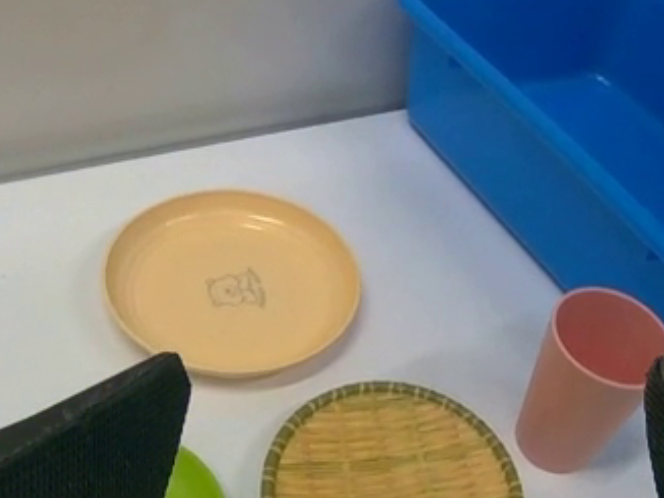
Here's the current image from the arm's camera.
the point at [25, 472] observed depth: 10 centimetres
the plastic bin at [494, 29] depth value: 88 centimetres
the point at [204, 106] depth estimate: 81 centimetres
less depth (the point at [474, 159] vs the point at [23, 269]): The point at [23, 269]
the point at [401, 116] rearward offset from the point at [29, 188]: 17 centimetres
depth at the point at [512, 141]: 70 centimetres
